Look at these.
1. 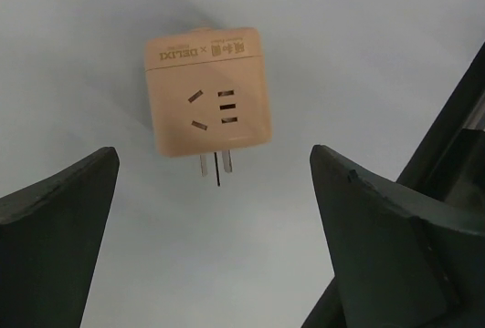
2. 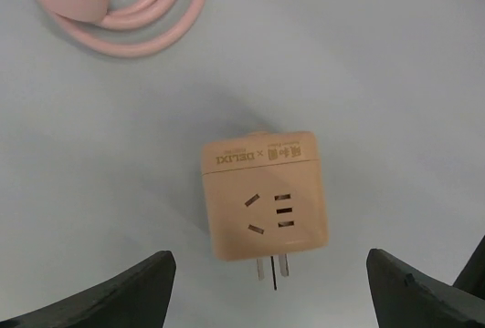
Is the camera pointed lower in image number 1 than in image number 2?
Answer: yes
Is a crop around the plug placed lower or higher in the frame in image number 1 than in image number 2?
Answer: higher
